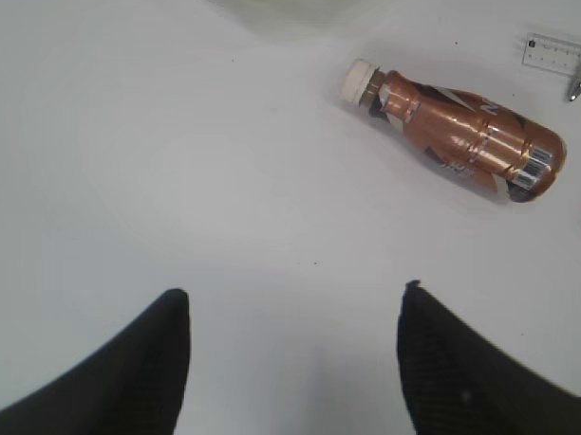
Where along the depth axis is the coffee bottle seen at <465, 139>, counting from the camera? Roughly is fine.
13 inches.

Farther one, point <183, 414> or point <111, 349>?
Point <183, 414>.

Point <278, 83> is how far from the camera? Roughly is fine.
15 inches.

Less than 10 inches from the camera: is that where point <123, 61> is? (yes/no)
No.

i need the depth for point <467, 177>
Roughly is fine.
14 inches.

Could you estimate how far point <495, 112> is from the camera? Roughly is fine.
13 inches.

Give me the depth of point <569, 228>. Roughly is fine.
15 inches.

